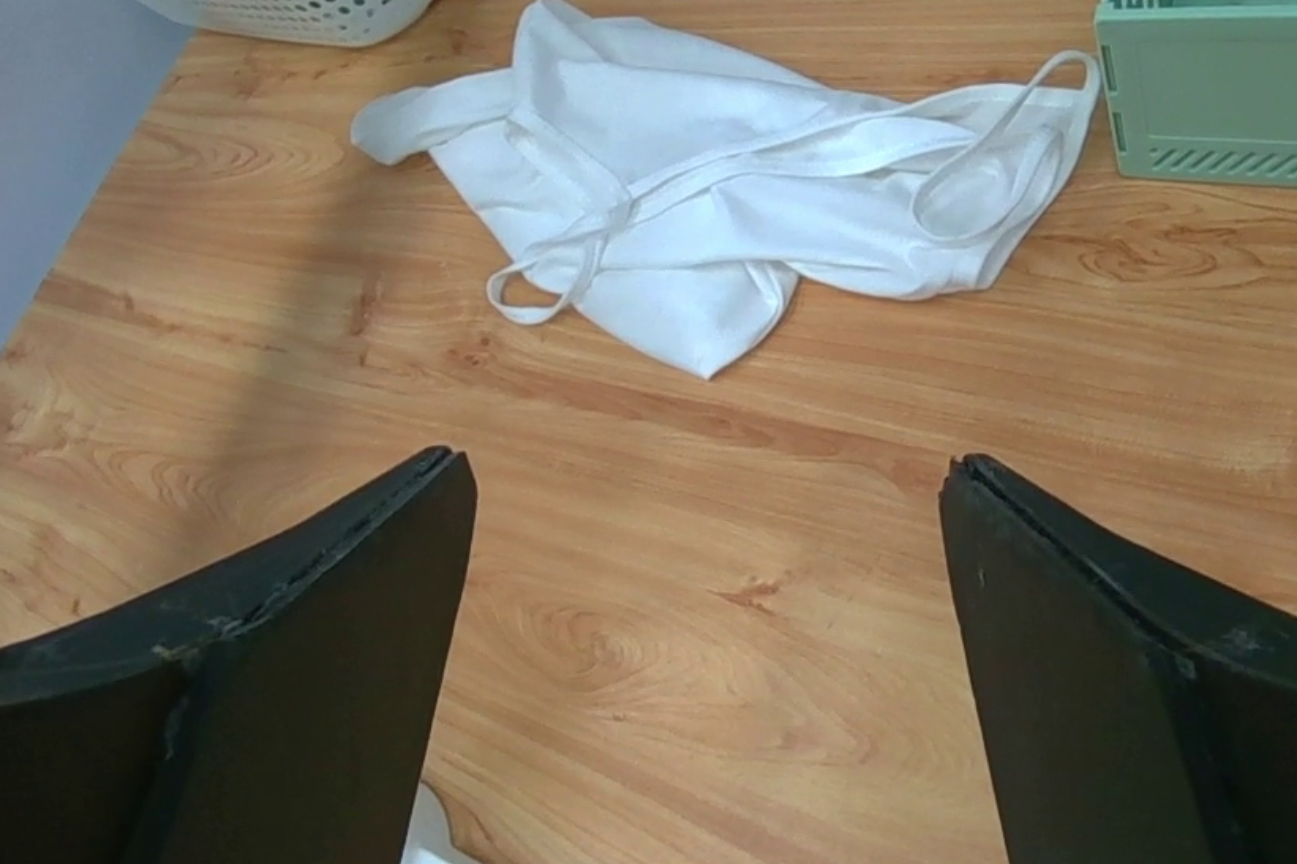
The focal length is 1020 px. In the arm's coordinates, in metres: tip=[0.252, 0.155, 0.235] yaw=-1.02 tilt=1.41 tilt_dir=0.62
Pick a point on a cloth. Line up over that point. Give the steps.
Cloth: at (684, 179)
Where the gripper would land: (992, 716)
Gap right in the picture ~ -0.094 m
Gap up in the picture ~ 0.225 m
Picture right, in the arm's axes = (cos(yaw), sin(yaw)) = (cos(-1.02), sin(-1.02)) = (0.523, -0.852)
Picture up, in the arm's axes = (-sin(yaw), cos(yaw)) = (0.852, 0.523)
Move = gap right * picture right + gap up * picture up = -0.094 * (0.523, -0.852) + 0.225 * (0.852, 0.523) = (0.143, 0.198) m
New position = tip + move = (0.252, 0.155) + (0.143, 0.198) = (0.395, 0.353) m
Length of the move = sqrt(0.143**2 + 0.198**2) = 0.244 m
Lined up before moving (within 0.02 m)? 0.244 >= 0.02, so no
